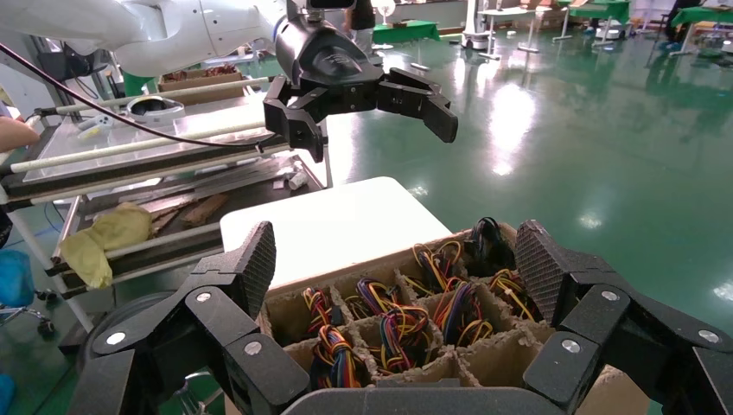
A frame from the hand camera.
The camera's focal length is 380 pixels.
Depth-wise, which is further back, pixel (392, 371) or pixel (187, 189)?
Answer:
Pixel (187, 189).
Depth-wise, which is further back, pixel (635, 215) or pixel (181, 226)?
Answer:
Pixel (635, 215).
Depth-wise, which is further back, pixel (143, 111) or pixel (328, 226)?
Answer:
Pixel (143, 111).
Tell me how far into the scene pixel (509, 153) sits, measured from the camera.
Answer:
2.88 m.
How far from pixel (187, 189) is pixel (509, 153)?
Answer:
2.25 m.
